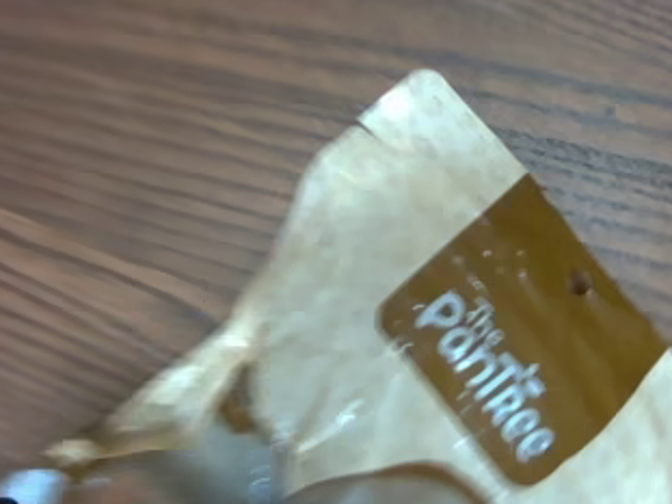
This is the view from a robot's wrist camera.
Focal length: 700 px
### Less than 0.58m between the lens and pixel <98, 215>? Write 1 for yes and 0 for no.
1

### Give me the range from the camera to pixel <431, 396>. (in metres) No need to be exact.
~0.22m

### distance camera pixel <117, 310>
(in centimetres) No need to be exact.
~23cm

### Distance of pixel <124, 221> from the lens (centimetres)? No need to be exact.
~23cm

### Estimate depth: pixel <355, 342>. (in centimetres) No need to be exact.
~22cm

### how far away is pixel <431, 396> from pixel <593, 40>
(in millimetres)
~128mm

